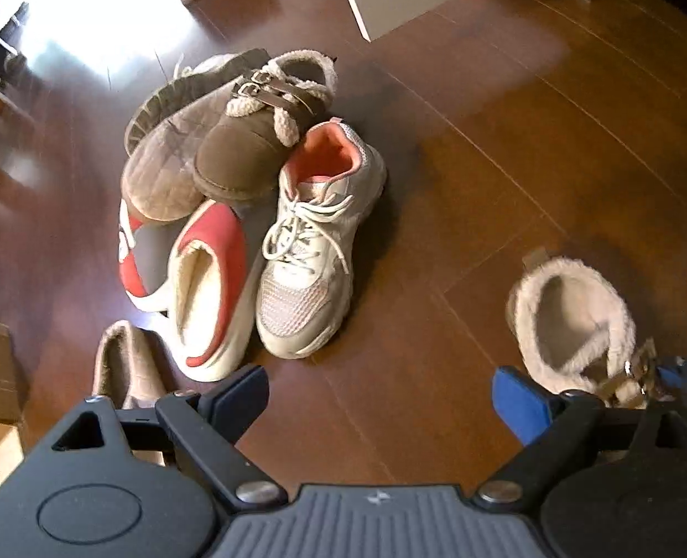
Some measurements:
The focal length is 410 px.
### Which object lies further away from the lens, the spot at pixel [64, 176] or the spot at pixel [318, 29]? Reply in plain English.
That's the spot at pixel [64, 176].

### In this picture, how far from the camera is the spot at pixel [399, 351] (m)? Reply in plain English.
It's roughly 0.394 meters from the lens.

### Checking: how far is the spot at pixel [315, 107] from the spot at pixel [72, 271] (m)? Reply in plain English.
Roughly 0.532 meters.

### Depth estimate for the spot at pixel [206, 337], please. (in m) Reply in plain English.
0.413 meters from the camera.

